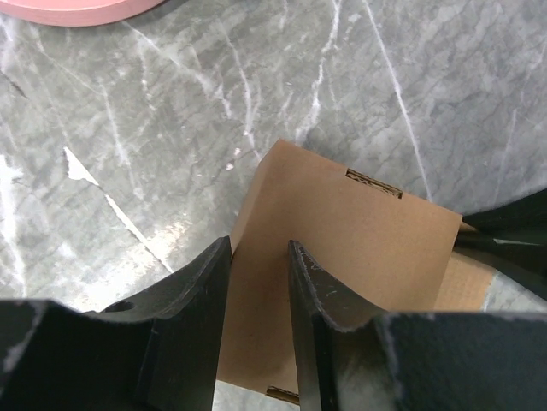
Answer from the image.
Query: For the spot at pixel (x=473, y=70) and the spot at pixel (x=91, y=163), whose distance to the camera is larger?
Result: Comparing the spot at pixel (x=91, y=163) and the spot at pixel (x=473, y=70), the more distant object is the spot at pixel (x=473, y=70).
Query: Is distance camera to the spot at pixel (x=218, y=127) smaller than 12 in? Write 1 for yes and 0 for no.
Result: 1
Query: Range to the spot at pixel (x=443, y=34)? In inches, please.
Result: The z-distance from the camera to the spot at pixel (x=443, y=34) is 9.2 in.
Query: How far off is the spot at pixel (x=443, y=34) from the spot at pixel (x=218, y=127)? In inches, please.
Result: The distance of the spot at pixel (x=218, y=127) from the spot at pixel (x=443, y=34) is about 6.8 in.
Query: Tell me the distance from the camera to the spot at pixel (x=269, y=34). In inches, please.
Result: The range from the camera to the spot at pixel (x=269, y=34) is 8.5 in.
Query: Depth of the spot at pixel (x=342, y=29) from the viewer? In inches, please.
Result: Along the camera's viewing axis, the spot at pixel (x=342, y=29) is 8.8 in out.
